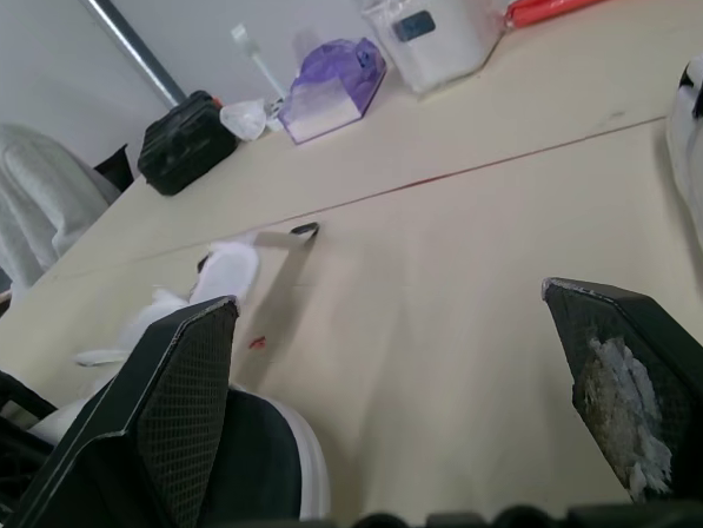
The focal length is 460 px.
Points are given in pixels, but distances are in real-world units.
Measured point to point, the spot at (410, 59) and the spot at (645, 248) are 0.320m apart.
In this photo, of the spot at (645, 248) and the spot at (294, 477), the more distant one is the spot at (645, 248).
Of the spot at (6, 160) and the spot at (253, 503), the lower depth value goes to the spot at (253, 503).
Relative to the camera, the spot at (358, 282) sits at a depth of 0.282m.
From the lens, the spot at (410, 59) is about 0.440m away.
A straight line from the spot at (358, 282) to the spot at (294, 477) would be 0.140m long.
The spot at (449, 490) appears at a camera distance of 0.161m.
